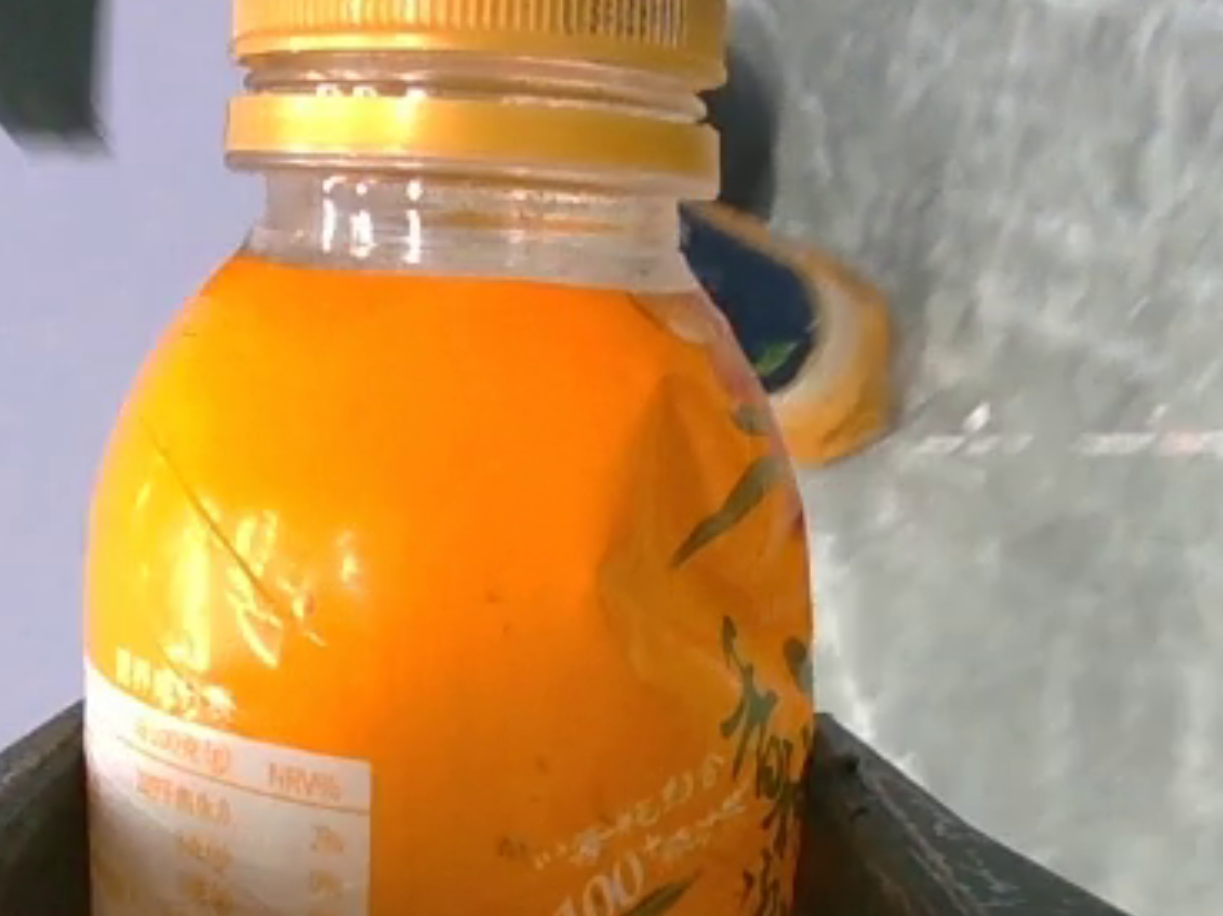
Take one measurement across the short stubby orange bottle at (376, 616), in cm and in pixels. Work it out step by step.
True span ≈ 5.6 cm
Edges: (88, 616), (808, 616)
Apparent span = 808 - 88 = 720 px
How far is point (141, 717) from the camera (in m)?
0.11
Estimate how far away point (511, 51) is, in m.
0.10
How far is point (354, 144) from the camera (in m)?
0.10
